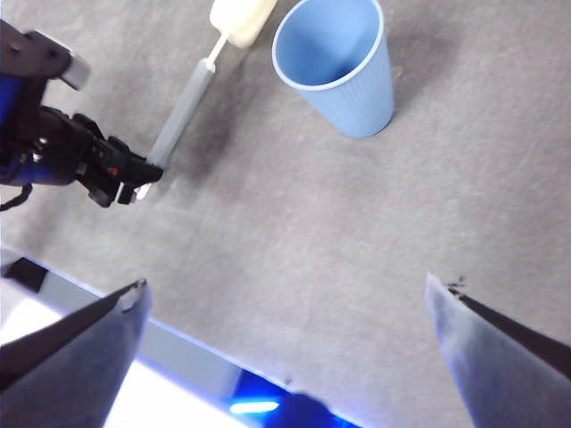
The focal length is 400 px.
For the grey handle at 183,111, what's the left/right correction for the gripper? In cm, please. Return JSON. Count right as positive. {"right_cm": -12.6}
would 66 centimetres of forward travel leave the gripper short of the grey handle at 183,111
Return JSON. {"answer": false}
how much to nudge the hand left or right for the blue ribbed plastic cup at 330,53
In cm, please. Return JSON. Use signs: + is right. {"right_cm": 3.3}
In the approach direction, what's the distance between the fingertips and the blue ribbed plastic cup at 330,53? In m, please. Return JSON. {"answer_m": 0.254}
